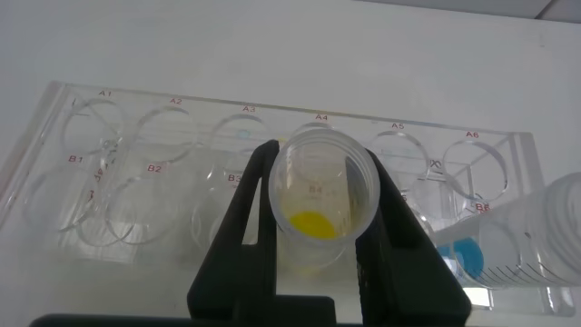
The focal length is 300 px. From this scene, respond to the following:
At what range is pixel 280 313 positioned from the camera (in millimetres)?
61

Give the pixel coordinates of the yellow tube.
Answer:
(320, 196)

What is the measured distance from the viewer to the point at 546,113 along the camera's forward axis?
234 millimetres

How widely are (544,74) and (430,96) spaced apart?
108mm

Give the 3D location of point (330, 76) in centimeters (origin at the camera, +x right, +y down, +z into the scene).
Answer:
(3.5, -7.5, 24.4)

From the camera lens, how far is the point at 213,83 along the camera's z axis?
0.239 meters

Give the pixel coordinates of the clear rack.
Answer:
(182, 136)

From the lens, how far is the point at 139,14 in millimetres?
268

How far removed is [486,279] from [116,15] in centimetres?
33.4

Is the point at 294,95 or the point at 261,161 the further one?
the point at 294,95

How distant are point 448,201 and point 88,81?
0.288 m

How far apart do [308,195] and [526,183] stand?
0.191m

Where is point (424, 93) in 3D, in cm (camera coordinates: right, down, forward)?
(11.1, -6.0, 23.9)

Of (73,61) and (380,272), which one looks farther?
(73,61)

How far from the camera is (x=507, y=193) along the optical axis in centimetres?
20.5

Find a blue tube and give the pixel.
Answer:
[467, 254]

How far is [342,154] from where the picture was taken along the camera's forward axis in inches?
3.84

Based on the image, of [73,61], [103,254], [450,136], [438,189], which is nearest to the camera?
[103,254]

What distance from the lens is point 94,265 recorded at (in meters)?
0.180

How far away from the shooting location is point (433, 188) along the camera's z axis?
0.203 m
